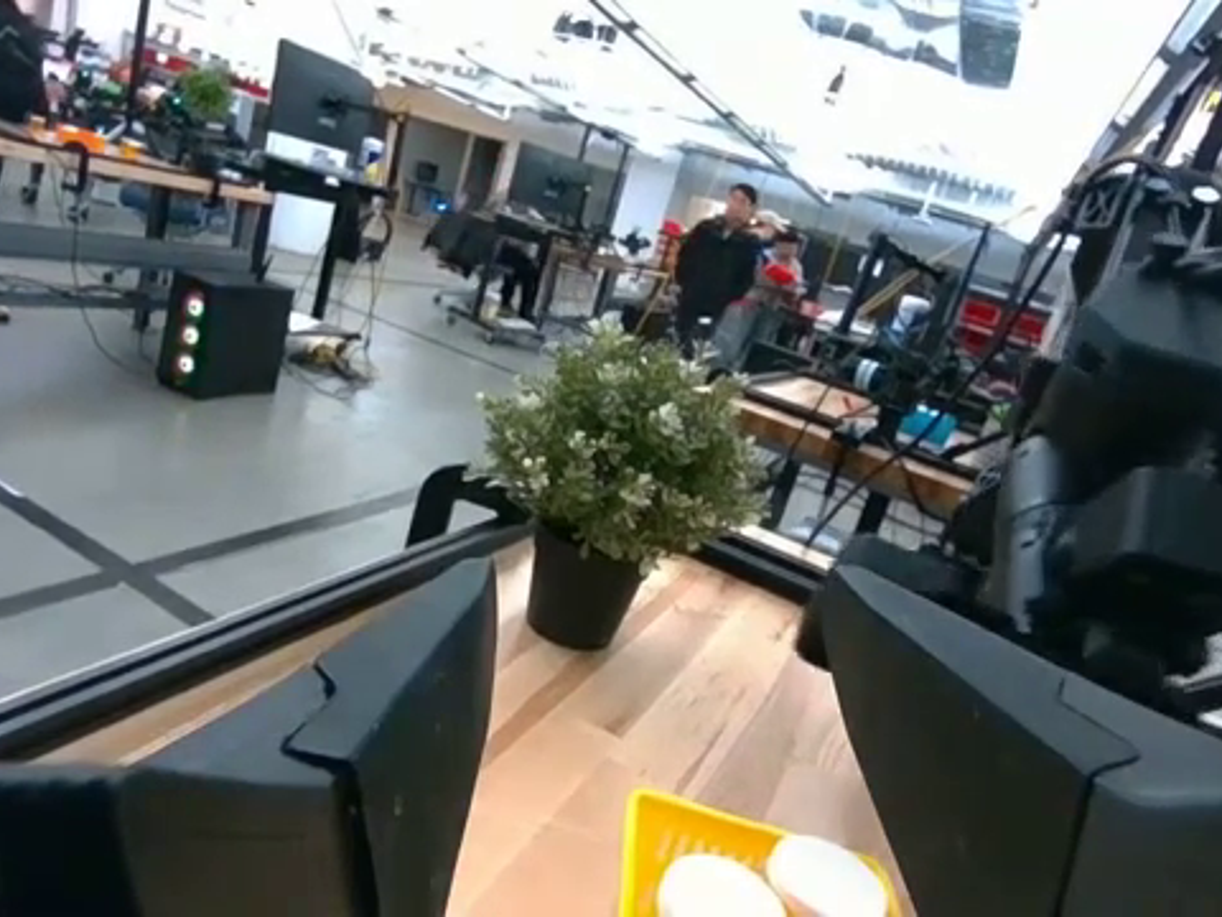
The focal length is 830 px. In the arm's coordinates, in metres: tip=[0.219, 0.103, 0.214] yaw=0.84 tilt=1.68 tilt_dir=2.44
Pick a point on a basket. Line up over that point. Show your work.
Basket: pixel (675, 829)
Spot straight below the gripper: below the picture
Error right in the picture ≈ 0.070 m
Error up in the picture ≈ 0.193 m
Picture right, in the arm's axes = (cos(yaw), sin(yaw)) = (cos(0.84), sin(0.84)) = (0.667, 0.745)
Picture up, in the arm's axes = (-sin(yaw), cos(yaw)) = (-0.745, 0.667)
Move = error right · picture right + error up · picture up = 0.070 · (0.667, 0.745) + 0.193 · (-0.745, 0.667) = (-0.097, 0.181) m
Goal = tip + move = (0.219, 0.103) + (-0.097, 0.181) = (0.122, 0.284) m
Length of the move = √((-0.097)² + 0.181²) = 0.205 m
Lined up before moving (within 0.02 m)? 0.205 ≥ 0.02, so no
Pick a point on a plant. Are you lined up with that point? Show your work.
Plant: pixel (619, 449)
Spot straight below the gripper: below the picture
Error right in the picture ≈ 0.020 m
Error up in the picture ≈ 0.390 m
Picture right, in the arm's axes = (cos(yaw), sin(yaw)) = (cos(0.84), sin(0.84)) = (0.667, 0.745)
Picture up, in the arm's axes = (-sin(yaw), cos(yaw)) = (-0.745, 0.667)
Move = error right · picture right + error up · picture up = 0.020 · (0.667, 0.745) + 0.390 · (-0.745, 0.667) = (-0.277, 0.275) m
Goal = tip + move = (0.219, 0.103) + (-0.277, 0.275) = (-0.058, 0.378) m
Length of the move = √((-0.277)² + 0.275²) = 0.390 m
Lined up (within 0.02 m)? 0.390 ≥ 0.02, so no
